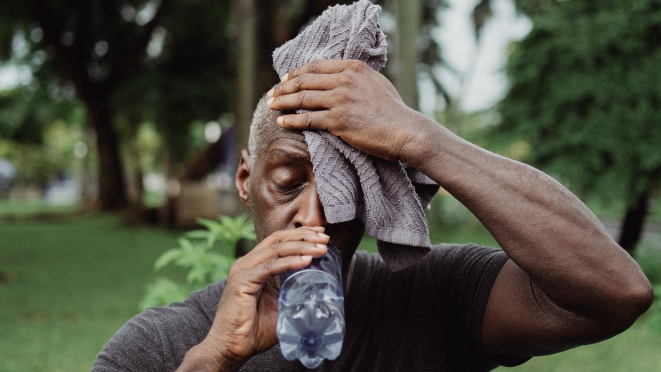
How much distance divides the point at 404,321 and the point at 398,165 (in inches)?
22.4

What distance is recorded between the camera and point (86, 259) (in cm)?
1144

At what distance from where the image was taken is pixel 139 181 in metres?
28.0

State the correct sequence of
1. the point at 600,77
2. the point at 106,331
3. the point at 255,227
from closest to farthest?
1. the point at 255,227
2. the point at 106,331
3. the point at 600,77

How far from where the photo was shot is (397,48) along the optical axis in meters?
7.30

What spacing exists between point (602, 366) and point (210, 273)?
4.55m

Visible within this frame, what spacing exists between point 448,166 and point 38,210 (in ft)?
92.6

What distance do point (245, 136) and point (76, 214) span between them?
18004mm

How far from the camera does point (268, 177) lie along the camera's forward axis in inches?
68.9

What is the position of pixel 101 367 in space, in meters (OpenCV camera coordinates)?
(-0.68, 0.54, 1.67)

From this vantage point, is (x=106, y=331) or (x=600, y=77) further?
(x=600, y=77)

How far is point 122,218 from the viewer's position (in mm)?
18929

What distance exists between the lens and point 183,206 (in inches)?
671

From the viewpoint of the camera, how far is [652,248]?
8573mm

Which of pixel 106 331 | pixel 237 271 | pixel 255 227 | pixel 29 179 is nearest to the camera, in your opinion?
pixel 237 271

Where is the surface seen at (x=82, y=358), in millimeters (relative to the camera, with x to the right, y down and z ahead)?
(-2510, 1750, 5690)

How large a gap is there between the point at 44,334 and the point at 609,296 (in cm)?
657

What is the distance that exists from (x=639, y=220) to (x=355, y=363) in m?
8.90

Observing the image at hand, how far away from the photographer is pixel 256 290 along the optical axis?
151 centimetres

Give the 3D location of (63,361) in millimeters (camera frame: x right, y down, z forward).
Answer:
(-2666, 1755, 5616)

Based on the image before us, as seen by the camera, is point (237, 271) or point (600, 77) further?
point (600, 77)

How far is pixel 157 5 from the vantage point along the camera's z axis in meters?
19.3

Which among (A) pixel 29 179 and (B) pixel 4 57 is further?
(A) pixel 29 179
